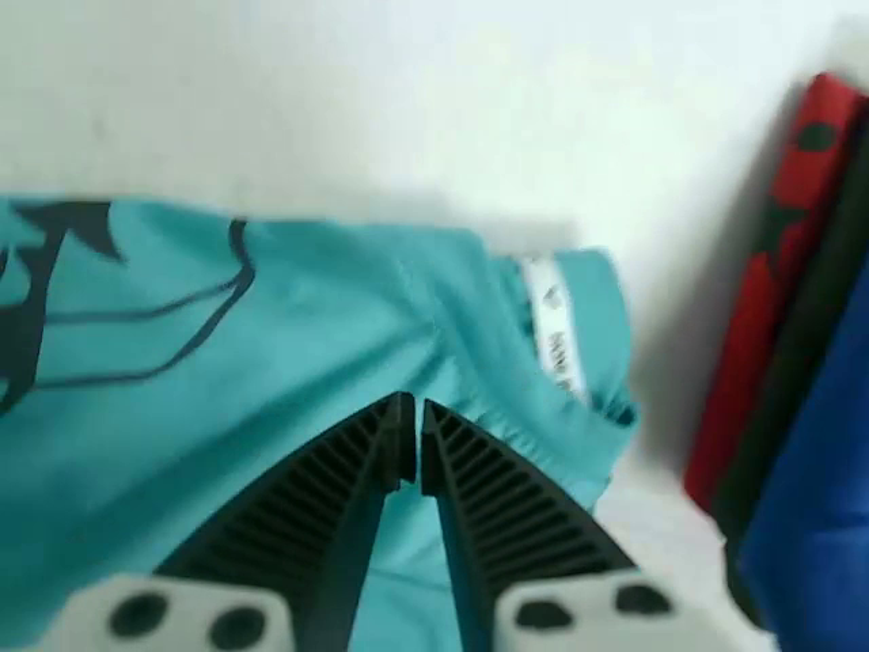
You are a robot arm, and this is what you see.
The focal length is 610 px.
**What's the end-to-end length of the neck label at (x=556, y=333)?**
About 40 millimeters.

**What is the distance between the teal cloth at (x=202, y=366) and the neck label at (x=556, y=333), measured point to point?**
It's about 104 millimeters.

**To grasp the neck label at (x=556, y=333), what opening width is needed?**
The neck label at (x=556, y=333): about 12 millimeters.

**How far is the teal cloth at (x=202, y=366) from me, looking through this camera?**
I'd say 182 millimeters.

